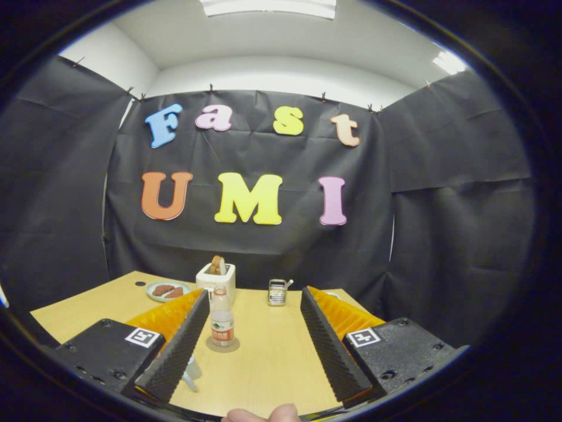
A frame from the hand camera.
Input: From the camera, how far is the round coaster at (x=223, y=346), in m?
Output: 0.367
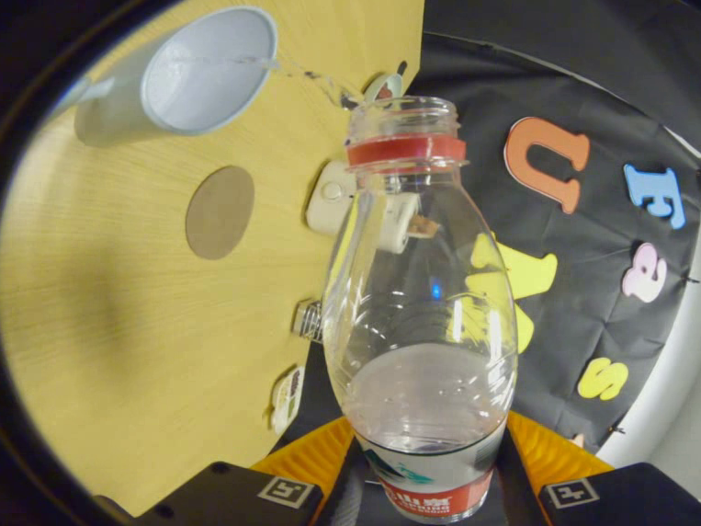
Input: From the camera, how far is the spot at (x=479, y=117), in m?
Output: 0.600
